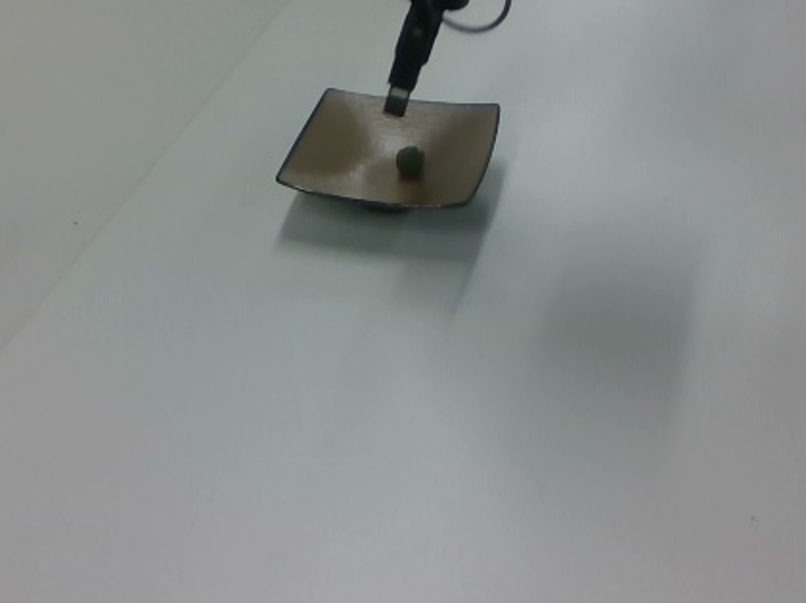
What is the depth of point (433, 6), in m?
1.109
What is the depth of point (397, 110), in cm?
116.0
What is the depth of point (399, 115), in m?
1.171
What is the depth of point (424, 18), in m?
1.117
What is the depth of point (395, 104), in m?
1.157
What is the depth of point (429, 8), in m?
1.110
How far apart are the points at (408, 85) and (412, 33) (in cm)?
5.1
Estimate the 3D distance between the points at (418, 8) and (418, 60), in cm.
5.1
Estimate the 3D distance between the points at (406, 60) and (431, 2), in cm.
5.9
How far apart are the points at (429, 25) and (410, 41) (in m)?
0.033
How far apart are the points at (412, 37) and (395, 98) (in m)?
0.076
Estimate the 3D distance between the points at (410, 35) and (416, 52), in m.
0.017
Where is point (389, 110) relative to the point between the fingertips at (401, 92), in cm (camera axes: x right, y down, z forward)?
-1.6, 2.3, -4.9
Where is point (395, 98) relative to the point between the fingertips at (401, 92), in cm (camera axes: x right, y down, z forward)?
-1.2, 1.3, -5.8
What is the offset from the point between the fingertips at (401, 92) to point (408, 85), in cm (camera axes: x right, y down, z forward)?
-0.2, 0.4, -9.1
